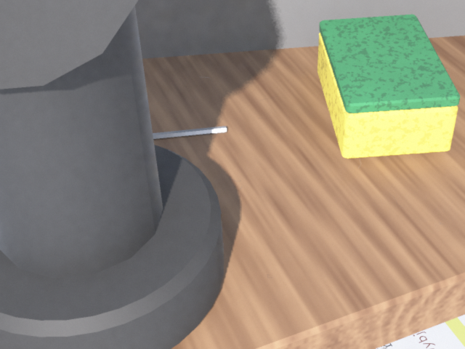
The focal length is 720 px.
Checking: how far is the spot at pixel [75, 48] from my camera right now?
About 19.2 centimeters.
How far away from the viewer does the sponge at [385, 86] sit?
35.7 centimeters or so.
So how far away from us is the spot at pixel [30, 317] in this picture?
Around 25.4 centimeters.
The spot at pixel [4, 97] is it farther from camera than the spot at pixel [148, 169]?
No
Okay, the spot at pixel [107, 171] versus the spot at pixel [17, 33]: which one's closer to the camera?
The spot at pixel [17, 33], by the look of it.
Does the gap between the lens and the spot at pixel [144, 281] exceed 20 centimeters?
Yes
